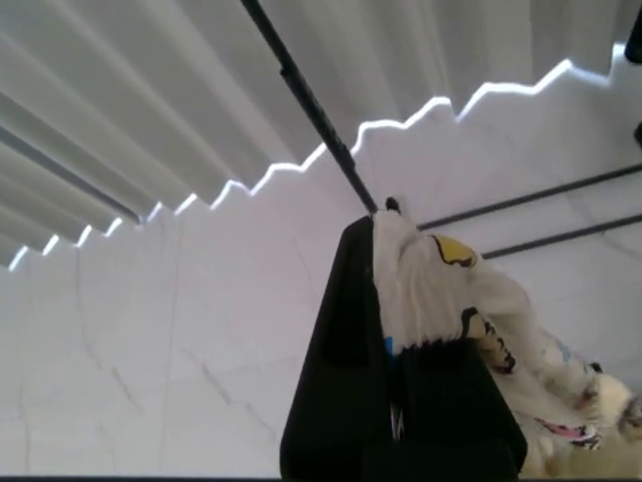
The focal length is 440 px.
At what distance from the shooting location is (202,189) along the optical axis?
68.42 inches

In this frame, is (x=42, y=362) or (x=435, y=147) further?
(x=42, y=362)

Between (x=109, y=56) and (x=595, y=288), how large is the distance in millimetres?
1487

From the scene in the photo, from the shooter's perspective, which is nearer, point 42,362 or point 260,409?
point 260,409

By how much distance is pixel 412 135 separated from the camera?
146.8 cm

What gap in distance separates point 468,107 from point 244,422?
3.997 feet

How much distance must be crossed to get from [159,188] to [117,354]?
2.170 ft

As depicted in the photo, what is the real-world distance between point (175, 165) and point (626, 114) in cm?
152.3

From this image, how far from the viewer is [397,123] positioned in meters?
1.52

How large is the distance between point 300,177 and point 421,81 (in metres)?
0.54

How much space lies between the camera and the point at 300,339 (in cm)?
130.1

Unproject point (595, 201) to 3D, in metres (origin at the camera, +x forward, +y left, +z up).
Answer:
(1.137, -0.742, 0.107)

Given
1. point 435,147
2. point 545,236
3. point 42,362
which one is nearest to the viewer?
point 545,236

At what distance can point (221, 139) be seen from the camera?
1.64 m

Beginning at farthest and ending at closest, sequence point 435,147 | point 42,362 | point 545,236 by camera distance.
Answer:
point 42,362
point 435,147
point 545,236

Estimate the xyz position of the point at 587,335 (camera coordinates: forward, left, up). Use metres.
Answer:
(1.016, -0.645, -0.228)

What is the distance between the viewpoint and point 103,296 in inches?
66.61

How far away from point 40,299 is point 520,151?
6.277 feet

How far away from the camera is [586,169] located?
1.18m

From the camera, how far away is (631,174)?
1.12 metres

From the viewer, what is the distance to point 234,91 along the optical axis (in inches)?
58.01

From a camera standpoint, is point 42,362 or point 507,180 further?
point 42,362

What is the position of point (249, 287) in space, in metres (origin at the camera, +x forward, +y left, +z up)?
(1.456, 0.236, -0.155)
